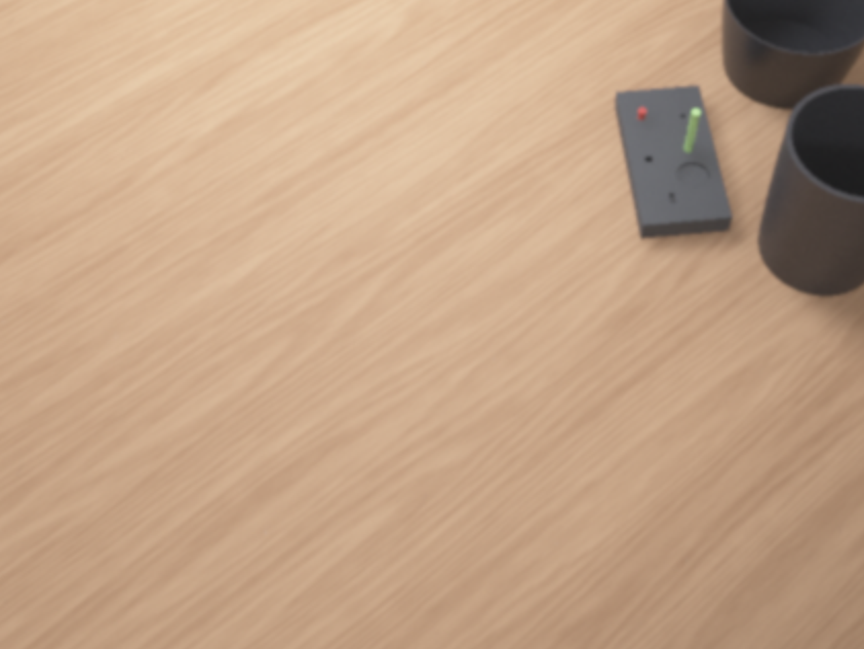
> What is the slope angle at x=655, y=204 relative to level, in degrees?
0
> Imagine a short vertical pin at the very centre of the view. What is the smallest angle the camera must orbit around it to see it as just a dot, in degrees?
31
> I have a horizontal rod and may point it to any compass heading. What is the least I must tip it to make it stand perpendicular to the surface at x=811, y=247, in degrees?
2
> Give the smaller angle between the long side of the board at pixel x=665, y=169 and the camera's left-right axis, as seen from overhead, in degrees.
86
